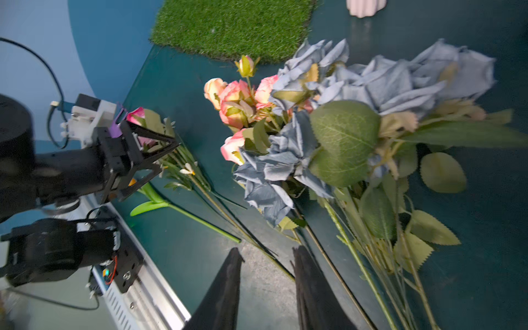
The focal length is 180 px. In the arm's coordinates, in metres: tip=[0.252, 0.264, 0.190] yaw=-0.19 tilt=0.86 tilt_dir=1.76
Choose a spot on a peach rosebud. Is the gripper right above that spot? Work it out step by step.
Peach rosebud: at (215, 86)
Going straight down, the gripper lands at: (316, 236)
Gap right in the image ≈ -0.157 m
Gap up in the image ≈ 0.240 m
Image right, in the arm's axes = (cos(yaw), sin(yaw)) = (cos(-0.19), sin(-0.19)) = (0.982, -0.189)
Image up, in the arm's axes = (-sin(yaw), cos(yaw)) = (0.189, 0.982)
Move = gap right × image right + gap up × image up = -0.157 × (0.982, -0.189) + 0.240 × (0.189, 0.982) = (-0.109, 0.265) m
Goal = tip + move = (0.252, 0.264) + (-0.109, 0.265) = (0.143, 0.529) m
Length of the move = √((-0.109)² + 0.265²) = 0.287 m
Lined up (within 0.02 m)? 0.287 ≥ 0.02, so no
